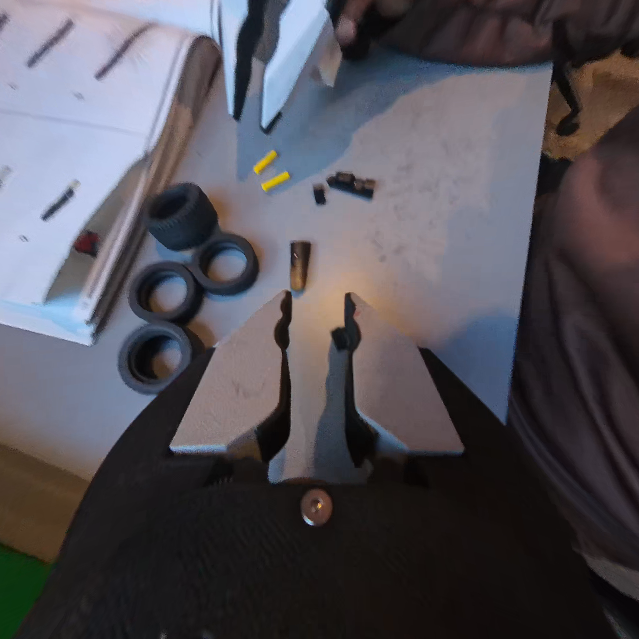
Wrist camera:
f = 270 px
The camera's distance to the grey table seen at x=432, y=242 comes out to 203 mm.
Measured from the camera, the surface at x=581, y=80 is 1167 mm away.
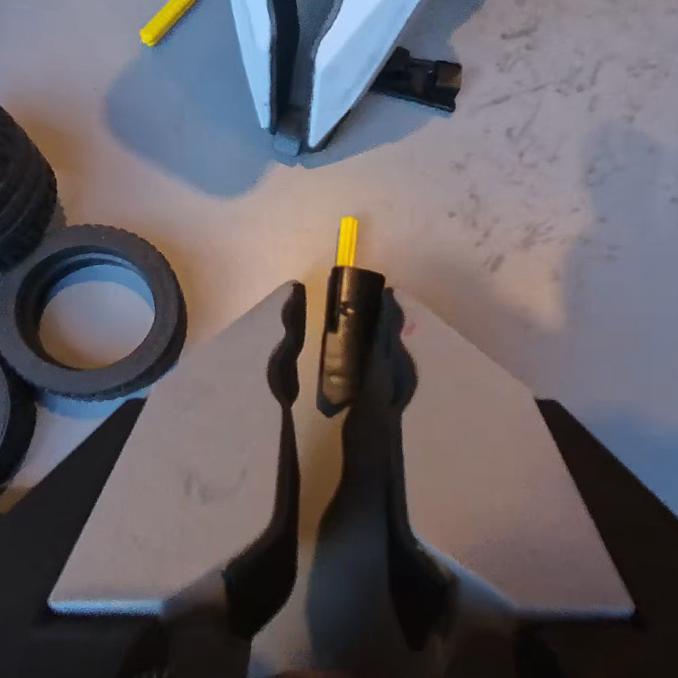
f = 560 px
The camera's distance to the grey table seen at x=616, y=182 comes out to 181 mm.
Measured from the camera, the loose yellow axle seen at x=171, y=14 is 164 mm away.
